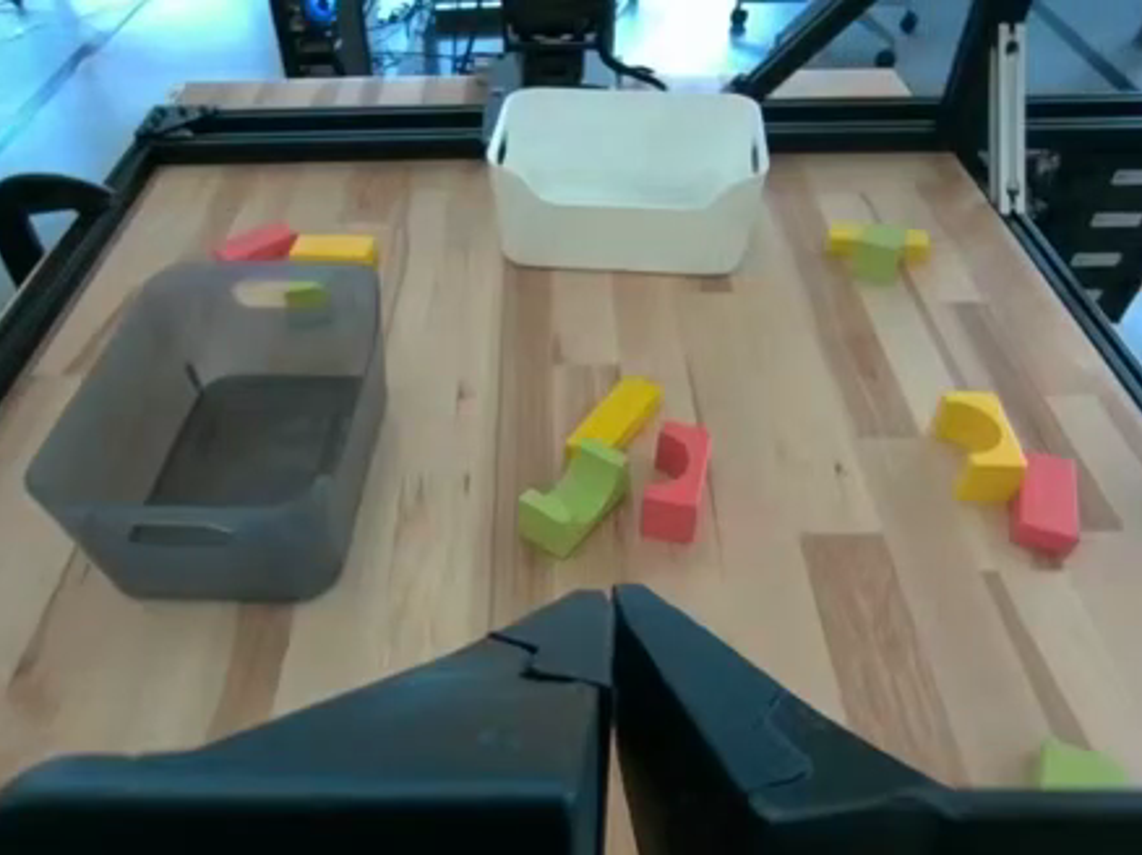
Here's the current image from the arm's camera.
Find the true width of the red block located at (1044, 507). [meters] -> 0.033 m
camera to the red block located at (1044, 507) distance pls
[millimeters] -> 440 mm
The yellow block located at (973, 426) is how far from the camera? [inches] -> 18.9 in
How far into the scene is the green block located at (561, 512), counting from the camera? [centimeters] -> 43.5 cm
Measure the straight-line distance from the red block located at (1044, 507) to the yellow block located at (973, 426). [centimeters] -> 6.3 cm
